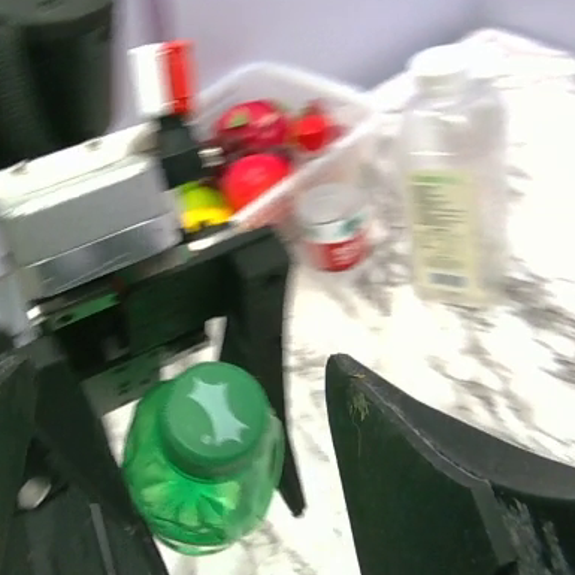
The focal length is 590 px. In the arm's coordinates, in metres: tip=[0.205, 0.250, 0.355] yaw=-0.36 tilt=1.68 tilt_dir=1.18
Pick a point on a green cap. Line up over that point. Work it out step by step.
Green cap: at (217, 414)
Where the gripper would land: (193, 394)
Offset right in the image ≈ 0.005 m
Offset up in the image ≈ -0.005 m
Image right, in the arm's axes = (cos(yaw), sin(yaw)) = (cos(-0.36), sin(-0.36)) = (0.936, -0.352)
Image up, in the arm's axes = (-sin(yaw), cos(yaw)) = (0.352, 0.936)
Move = offset right × image right + offset up × image up = 0.005 × (0.936, -0.352) + (-0.005) × (0.352, 0.936) = (0.003, -0.006) m
New position = tip + move = (0.205, 0.250) + (0.003, -0.006) = (0.208, 0.244) m
Length of the move = √(0.003² + (-0.006)²) = 0.007 m
Lined up before moving (within 0.02 m)? 0.007 < 0.02, so yes
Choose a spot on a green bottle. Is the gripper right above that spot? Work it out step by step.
Green bottle: at (203, 459)
Where the gripper would land: (193, 394)
Offset right in the image ≈ 0.000 m
Offset up in the image ≈ -0.014 m
Image right, in the arm's axes = (cos(yaw), sin(yaw)) = (cos(-0.36), sin(-0.36)) = (0.936, -0.352)
Image up, in the arm's axes = (-sin(yaw), cos(yaw)) = (0.352, 0.936)
Move = offset right × image right + offset up × image up = 0.000 × (0.936, -0.352) + (-0.014) × (0.352, 0.936) = (-0.005, -0.013) m
New position = tip + move = (0.205, 0.250) + (-0.005, -0.013) = (0.200, 0.237) m
Length of the move = √((-0.005)² + (-0.013)²) = 0.014 m
Lined up (within 0.02 m)? 0.014 < 0.02, so yes
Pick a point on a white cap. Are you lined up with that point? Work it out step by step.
White cap: at (439, 67)
Where the gripper would land: (193, 394)
Offset right in the image ≈ 0.146 m
Offset up in the image ≈ 0.304 m
Image right, in the arm's axes = (cos(yaw), sin(yaw)) = (cos(-0.36), sin(-0.36)) = (0.936, -0.352)
Image up, in the arm's axes = (-sin(yaw), cos(yaw)) = (0.352, 0.936)
Move = offset right × image right + offset up × image up = 0.146 × (0.936, -0.352) + 0.304 × (0.352, 0.936) = (0.244, 0.233) m
New position = tip + move = (0.205, 0.250) + (0.244, 0.233) = (0.449, 0.483) m
Length of the move = √(0.244² + 0.233²) = 0.337 m
Lined up (within 0.02 m)? 0.337 ≥ 0.02, so no
